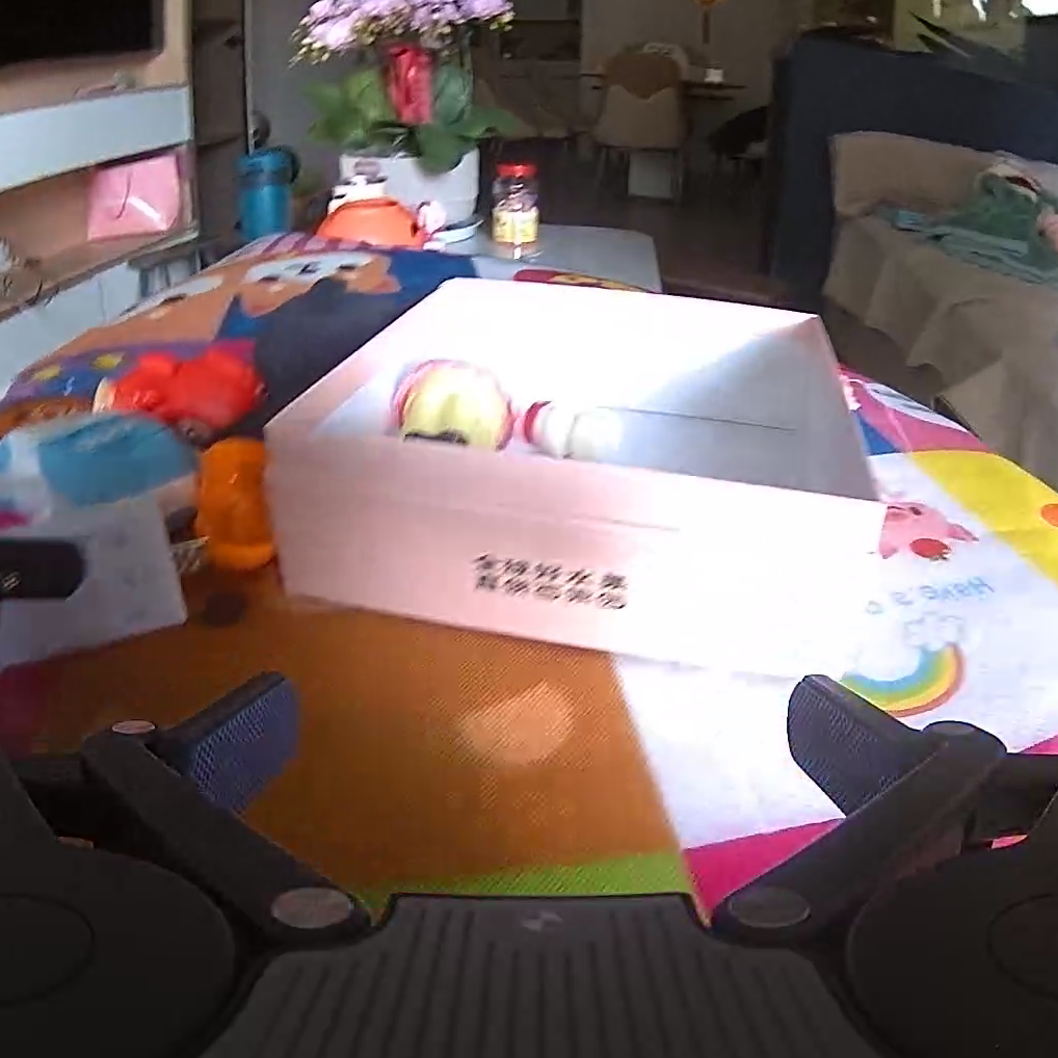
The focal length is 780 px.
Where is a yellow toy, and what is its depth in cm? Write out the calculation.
Pixel: (453, 408)
Endpoints: (398, 393), (512, 410)
Apparent span = sqrt((512 - 398)**2 + (410 - 393)**2) = 115 px
Physical span ~ 4.8 cm
Depth = focal length * physical span / apparent span = 780 * 4.8 / 115 = 32.6 cm
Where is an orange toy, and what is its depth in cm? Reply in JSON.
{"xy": [235, 502], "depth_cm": 27.6}
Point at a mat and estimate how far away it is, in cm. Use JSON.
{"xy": [427, 731], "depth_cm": 21.9}
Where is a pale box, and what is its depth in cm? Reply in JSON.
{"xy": [105, 575], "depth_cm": 22.9}
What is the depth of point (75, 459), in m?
0.267
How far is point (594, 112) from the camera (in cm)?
376.6
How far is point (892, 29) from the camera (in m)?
1.866
